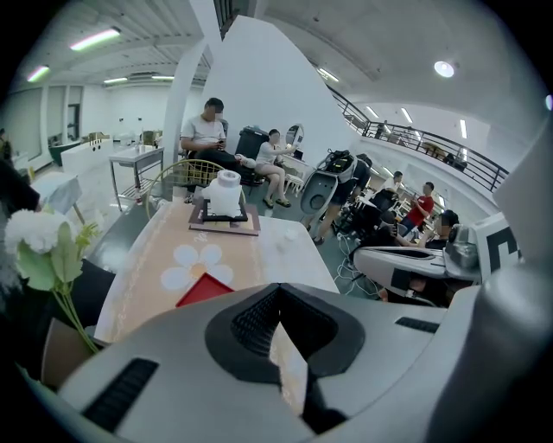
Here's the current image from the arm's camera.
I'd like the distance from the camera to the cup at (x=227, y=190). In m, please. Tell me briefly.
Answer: It's about 0.366 m away.
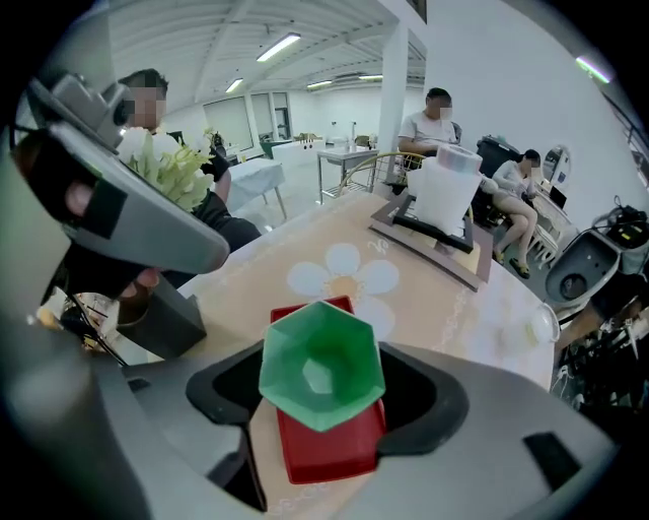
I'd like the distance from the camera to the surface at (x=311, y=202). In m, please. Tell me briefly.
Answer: It's about 2.232 m away.
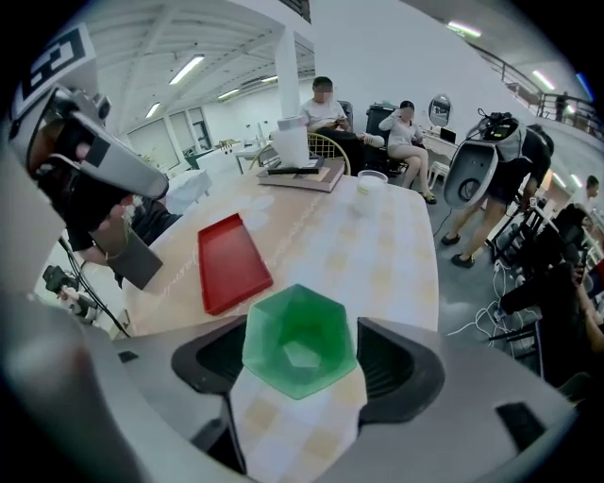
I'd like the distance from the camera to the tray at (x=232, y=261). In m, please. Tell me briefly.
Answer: It's about 0.223 m away.
